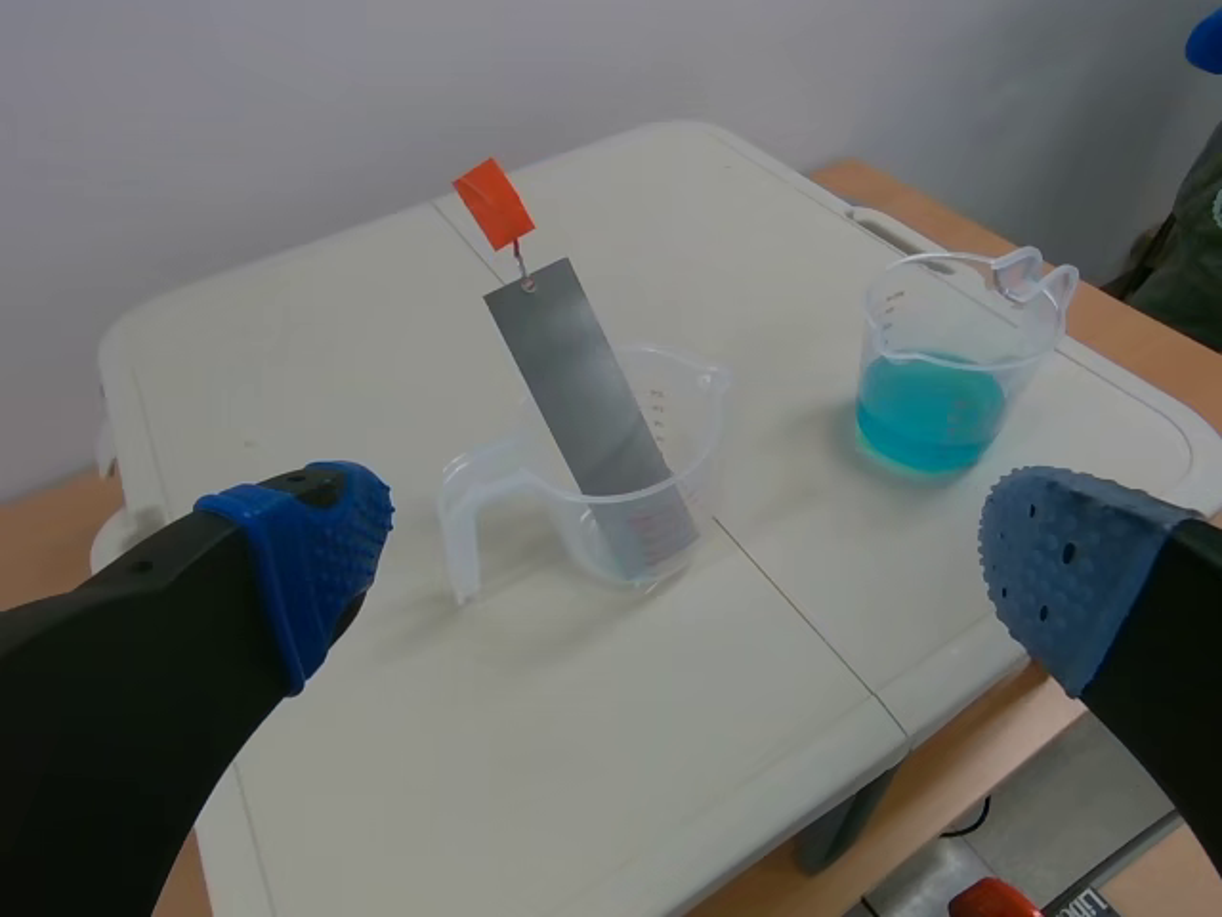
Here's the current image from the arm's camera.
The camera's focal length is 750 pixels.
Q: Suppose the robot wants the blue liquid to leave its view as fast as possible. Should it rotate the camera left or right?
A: left
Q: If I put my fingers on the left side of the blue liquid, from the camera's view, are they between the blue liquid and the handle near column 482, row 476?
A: yes
